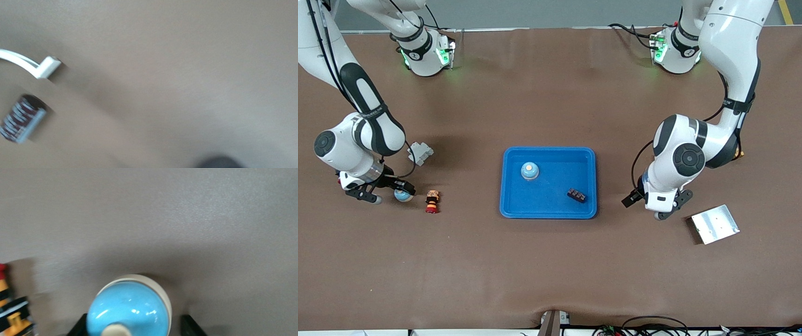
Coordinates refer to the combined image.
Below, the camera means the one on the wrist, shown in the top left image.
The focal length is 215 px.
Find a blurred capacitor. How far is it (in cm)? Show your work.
Pixel: (22, 118)
Edge pixels: (8, 139), (37, 98)
Size in pixels = √((37 − 8)² + (139 − 98)²) = 50 px
Actual size ≈ 5.2 cm
Distance from the camera = focal length × actual size / size in pixels = 215 × 5.2 / 50 = 22.4 cm
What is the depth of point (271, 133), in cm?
25.6
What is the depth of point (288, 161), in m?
0.264
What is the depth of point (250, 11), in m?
0.224
